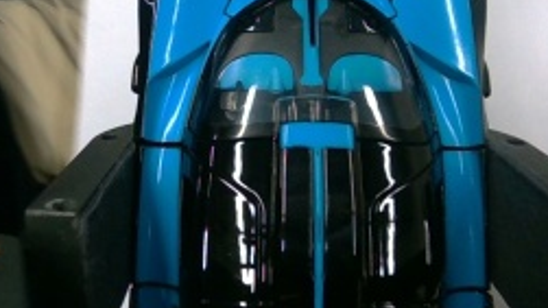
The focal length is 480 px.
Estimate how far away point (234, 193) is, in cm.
7.6
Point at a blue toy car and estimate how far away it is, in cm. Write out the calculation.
Position in the image: (311, 81)
Edge pixels: (136, 125), (485, 125)
Size in the image = 485 − 136 = 349 px
Actual size ≈ 6.0 cm
Depth = focal length × actual size / size in the image = 480 × 6.0 / 349 = 8.3 cm
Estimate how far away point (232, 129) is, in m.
0.079
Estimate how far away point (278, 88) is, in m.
0.079
